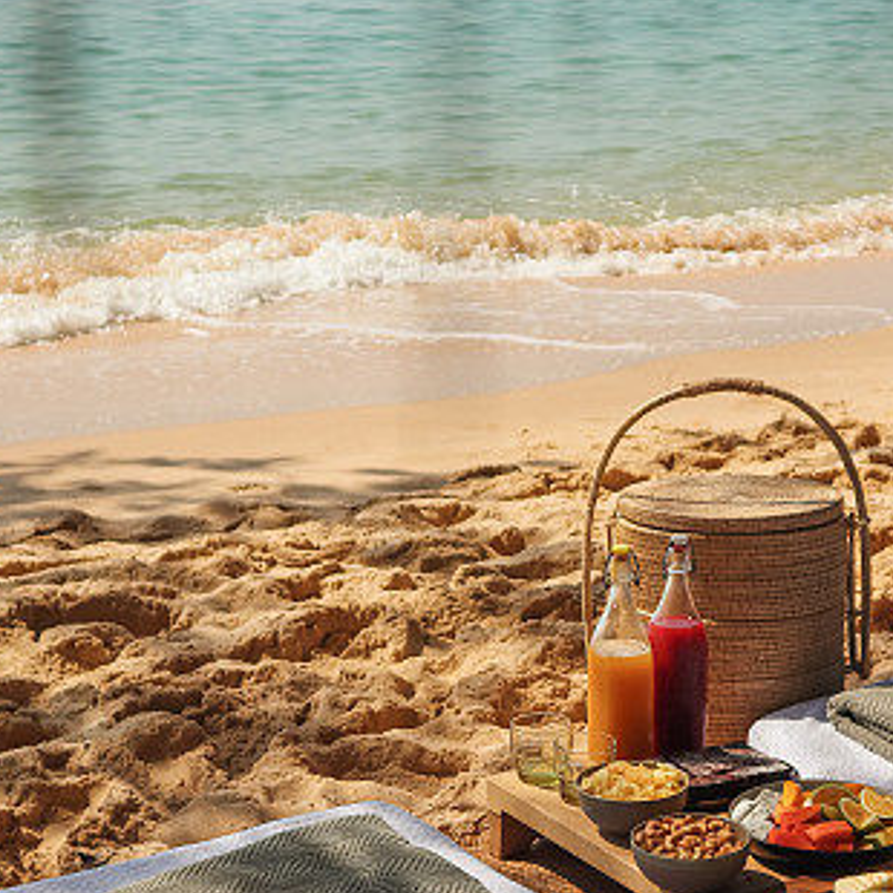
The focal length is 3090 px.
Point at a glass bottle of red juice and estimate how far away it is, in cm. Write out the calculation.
Pixel: (678, 661)
Edge pixels: (678, 534), (678, 753)
Size in the image = 753 - 534 = 219 px
True size ≈ 24.9 cm
Depth = focal length * true size / size in the image = 3090 * 24.9 / 219 = 351.3 cm
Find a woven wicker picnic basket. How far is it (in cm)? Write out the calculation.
Pixel: (750, 566)
Edge pixels: (638, 407), (836, 689)
Size in the image = sqrt((836 - 638)^2 + (689 - 407)^2) = 345 px
True size ≈ 42.5 cm
Depth = focal length * true size / size in the image = 3090 * 42.5 / 345 = 380.7 cm
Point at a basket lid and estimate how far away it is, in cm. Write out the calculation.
Pixel: (730, 505)
Edge pixels: (615, 505), (842, 505)
Size in the image = 842 - 615 = 227 px
True size ≈ 28.1 cm
Depth = focal length * true size / size in the image = 3090 * 28.1 / 227 = 382.5 cm
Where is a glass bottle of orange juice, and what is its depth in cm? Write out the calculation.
Pixel: (620, 672)
Edge pixels: (617, 756), (623, 548)
Size in the image = sqrt((623 - 617)^2 + (756 - 548)^2) = 208 px
True size ≈ 23.5 cm
Depth = focal length * true size / size in the image = 3090 * 23.5 / 208 = 349.1 cm
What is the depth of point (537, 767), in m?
3.569
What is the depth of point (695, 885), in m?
3.223
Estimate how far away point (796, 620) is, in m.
3.811
